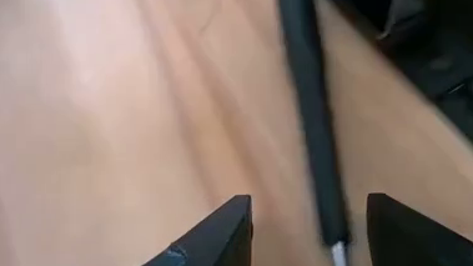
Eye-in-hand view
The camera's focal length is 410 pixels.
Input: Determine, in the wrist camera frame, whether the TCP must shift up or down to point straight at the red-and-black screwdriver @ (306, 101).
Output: up
